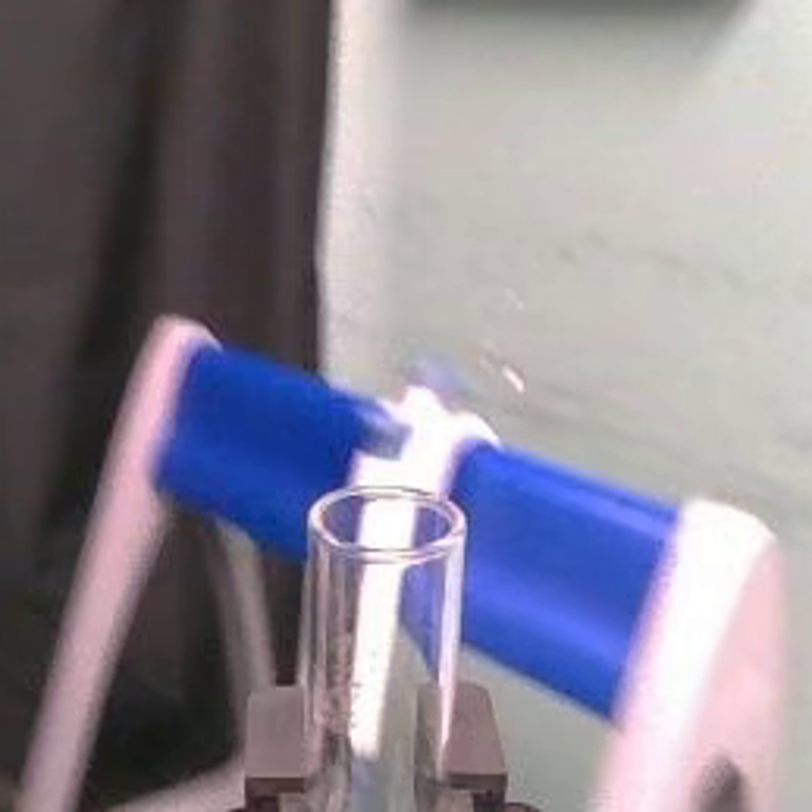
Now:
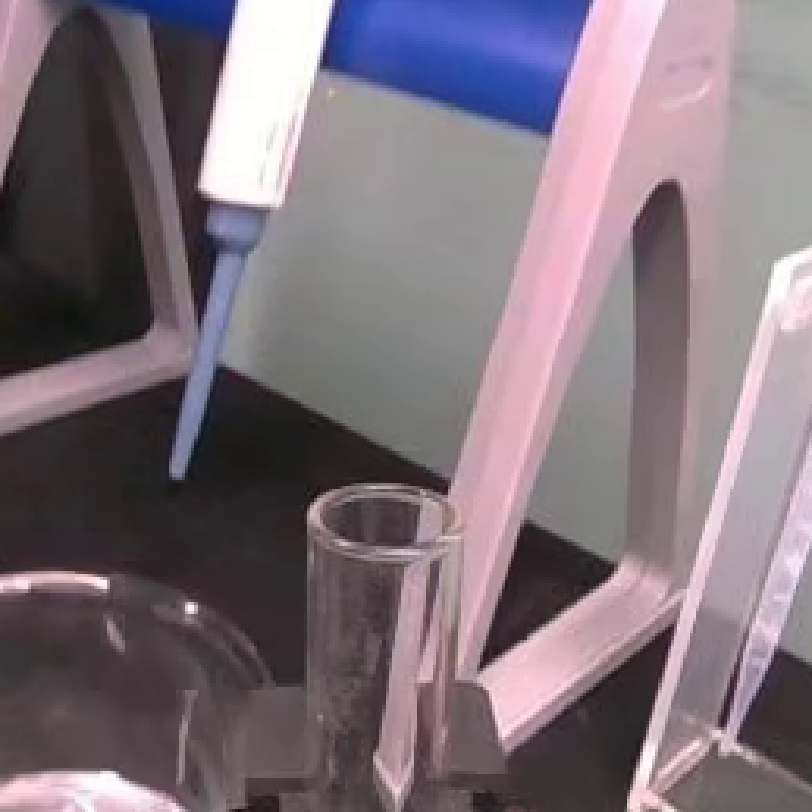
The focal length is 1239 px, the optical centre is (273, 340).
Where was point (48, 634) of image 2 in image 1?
out of view
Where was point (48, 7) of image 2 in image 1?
[159, 498]
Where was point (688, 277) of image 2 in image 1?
out of view
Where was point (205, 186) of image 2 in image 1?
hidden
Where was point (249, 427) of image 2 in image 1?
out of view
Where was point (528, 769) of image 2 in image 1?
out of view
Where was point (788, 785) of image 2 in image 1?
out of view
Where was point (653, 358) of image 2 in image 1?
out of view
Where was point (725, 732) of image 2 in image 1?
out of view
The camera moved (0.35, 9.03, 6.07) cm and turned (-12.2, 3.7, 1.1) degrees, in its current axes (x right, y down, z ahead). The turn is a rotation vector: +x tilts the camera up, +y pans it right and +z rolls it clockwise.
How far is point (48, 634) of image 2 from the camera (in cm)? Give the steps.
In image 1: out of view, so can't triangulate
Depth by eye ≈ 28.9 cm
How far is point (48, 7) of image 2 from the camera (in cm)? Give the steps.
In image 1: (159, 498)
Lens distortion: small
With the camera's turn undone = (159, 498) rotated by (12.2, -3.7, -1.1) degrees = (79, 236)
Disparity in y = 236 − 7 = 229 px
Pixels from centre = 236 − 340 = -104 px
Depth = (focal length × move down − pixels from centre × move ahead) / disparity = (1239 × 9.03 − (-104) × 6.07) / 229 = (11188.17 − (-631.28)) / 229 = 11819.45 / 229 = 51.6 cm
